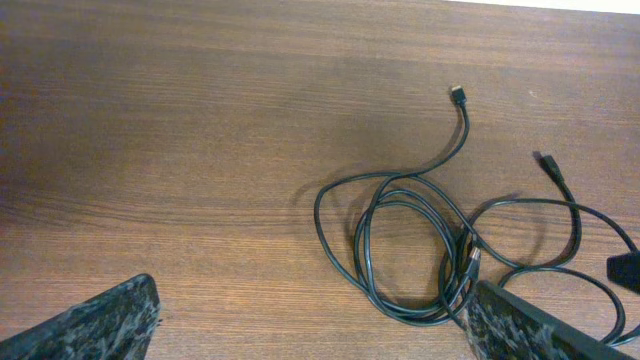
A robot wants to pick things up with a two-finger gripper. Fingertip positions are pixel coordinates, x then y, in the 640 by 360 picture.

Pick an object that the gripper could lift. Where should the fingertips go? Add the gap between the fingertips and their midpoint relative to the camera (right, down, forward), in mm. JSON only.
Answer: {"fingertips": [[418, 234], [423, 185]], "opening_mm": 63, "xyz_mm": [120, 34, 388]}

